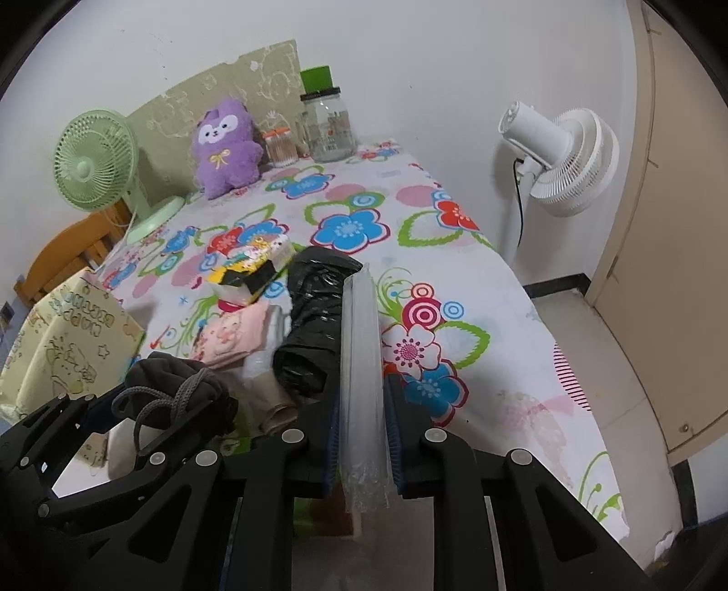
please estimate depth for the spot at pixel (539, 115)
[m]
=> approx. 0.384 m
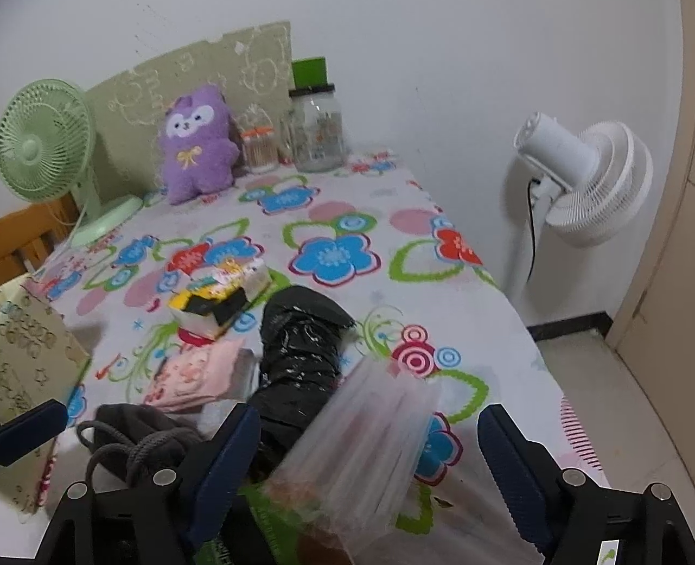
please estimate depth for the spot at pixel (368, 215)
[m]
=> approx. 0.365 m
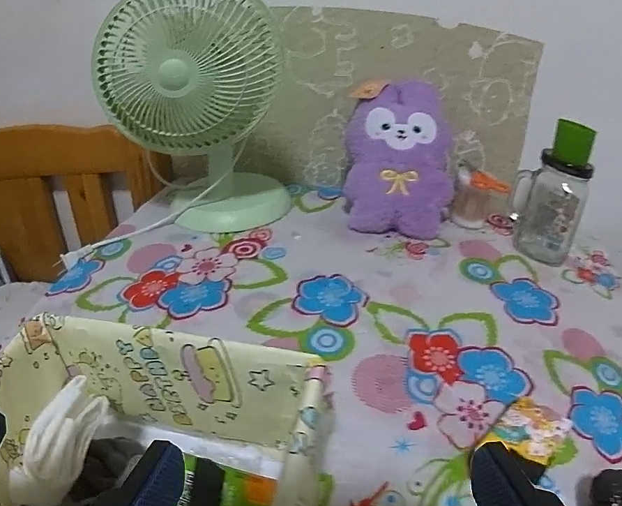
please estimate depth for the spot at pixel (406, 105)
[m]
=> approx. 0.552 m
